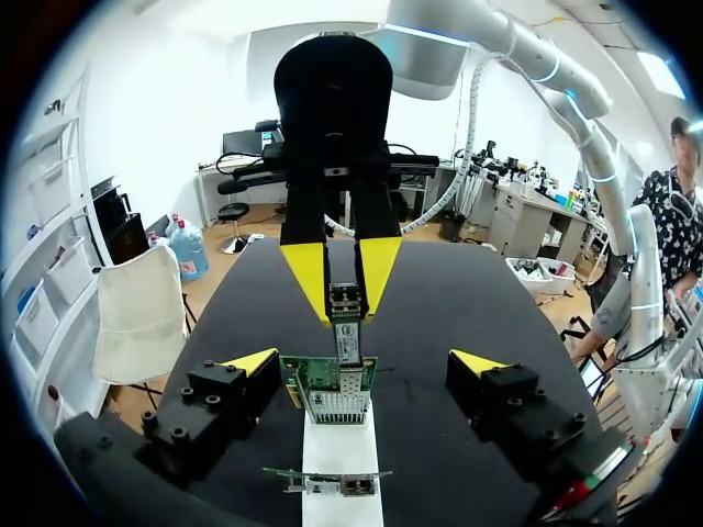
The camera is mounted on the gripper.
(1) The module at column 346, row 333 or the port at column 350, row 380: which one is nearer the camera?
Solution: Should be the module.
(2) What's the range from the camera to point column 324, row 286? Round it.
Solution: That's 10 centimeters.
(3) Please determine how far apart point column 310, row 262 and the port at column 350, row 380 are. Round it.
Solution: About 9 centimeters.
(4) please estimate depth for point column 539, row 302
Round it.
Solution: Estimated at 155 centimeters.
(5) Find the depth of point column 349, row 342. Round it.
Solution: Its depth is about 12 centimeters.
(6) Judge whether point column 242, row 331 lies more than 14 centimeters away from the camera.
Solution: Yes
